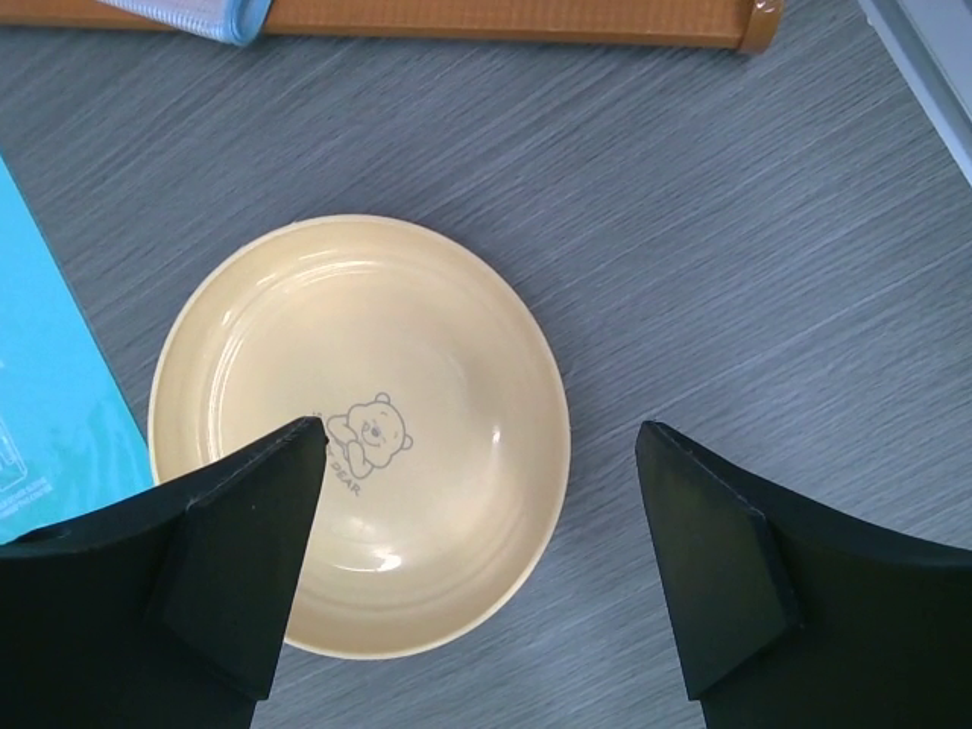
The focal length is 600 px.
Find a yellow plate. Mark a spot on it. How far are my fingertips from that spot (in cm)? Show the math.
Where the fingertips would meet: pixel (477, 435), depth ≈ 14.9 cm
Yellow plate: pixel (366, 322), depth ≈ 28.1 cm
Ahead = object depth - fingertip depth = 28.1 - 14.9 = 13.2 cm
Right of the fingertips ≈ -5.4 cm
Down from the fingertips ≈ -3.7 cm
Total distance = sqrt(ahead^2 + right^2 + down^2) = sqrt(13.2^2 + (-5.4)^2 + (-3.7)^2) = 14.7 cm
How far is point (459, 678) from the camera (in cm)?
28.7
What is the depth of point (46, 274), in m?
0.32
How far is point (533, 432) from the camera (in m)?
0.26
